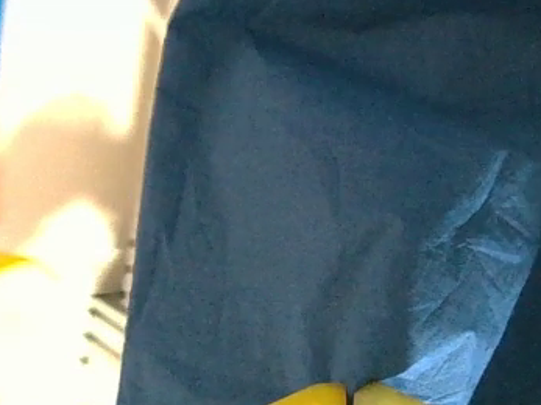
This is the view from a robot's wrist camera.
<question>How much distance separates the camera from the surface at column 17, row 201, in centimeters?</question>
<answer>Maybe 64.1 centimeters.</answer>
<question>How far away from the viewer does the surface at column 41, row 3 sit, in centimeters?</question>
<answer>Its depth is about 61.6 centimeters.</answer>
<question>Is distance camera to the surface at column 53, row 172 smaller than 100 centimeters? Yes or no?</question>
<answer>Yes.</answer>
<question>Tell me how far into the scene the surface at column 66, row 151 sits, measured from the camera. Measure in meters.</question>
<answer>Approximately 0.667 meters.</answer>
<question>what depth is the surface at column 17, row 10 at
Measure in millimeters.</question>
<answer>I'd say 603 millimeters.</answer>
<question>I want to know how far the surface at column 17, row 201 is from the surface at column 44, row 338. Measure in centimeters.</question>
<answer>approx 15.9 centimeters</answer>
